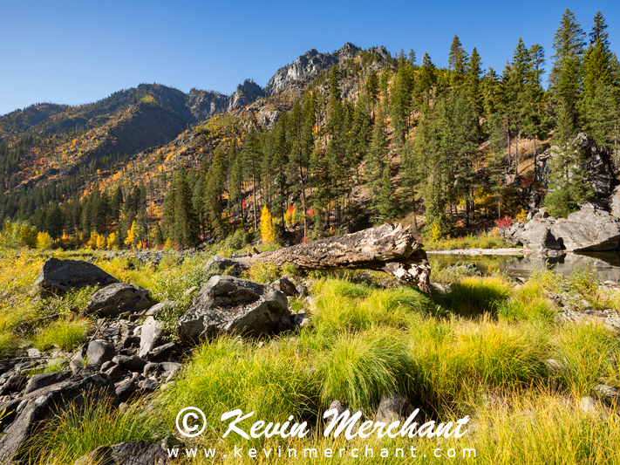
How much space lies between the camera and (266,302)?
4.62 metres

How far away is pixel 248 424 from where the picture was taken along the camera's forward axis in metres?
2.27

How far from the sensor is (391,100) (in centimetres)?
6109

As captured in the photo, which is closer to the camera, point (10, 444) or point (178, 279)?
point (10, 444)

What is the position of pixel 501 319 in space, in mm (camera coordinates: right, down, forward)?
(3802, 1727, 5002)

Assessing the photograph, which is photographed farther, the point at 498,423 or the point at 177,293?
the point at 177,293

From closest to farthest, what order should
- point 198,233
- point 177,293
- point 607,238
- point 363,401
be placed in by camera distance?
point 363,401
point 177,293
point 607,238
point 198,233

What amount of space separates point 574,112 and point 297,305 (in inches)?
2203

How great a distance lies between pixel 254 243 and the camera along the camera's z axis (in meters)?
44.3

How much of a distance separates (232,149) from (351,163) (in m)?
39.5

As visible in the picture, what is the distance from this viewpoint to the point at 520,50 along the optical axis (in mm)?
43570

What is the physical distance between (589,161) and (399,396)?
46288 millimetres

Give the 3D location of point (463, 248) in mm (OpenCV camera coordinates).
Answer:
(19331, 1970, 31983)

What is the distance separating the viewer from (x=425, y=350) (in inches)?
124

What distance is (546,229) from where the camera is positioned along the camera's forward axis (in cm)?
2700

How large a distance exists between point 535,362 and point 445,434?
1800mm

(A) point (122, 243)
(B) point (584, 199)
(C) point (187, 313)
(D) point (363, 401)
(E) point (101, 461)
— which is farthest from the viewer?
(A) point (122, 243)

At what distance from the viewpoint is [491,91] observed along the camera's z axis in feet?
143

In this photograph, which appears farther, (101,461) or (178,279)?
(178,279)

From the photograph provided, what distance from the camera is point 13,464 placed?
1.92 meters

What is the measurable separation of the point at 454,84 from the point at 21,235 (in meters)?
86.5

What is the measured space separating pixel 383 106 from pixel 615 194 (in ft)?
152

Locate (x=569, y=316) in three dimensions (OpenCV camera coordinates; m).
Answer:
(6.06, 1.95, 5.82)
